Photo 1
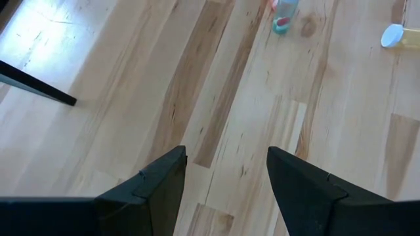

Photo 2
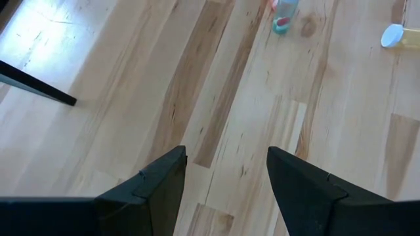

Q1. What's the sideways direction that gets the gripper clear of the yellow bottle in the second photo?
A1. left

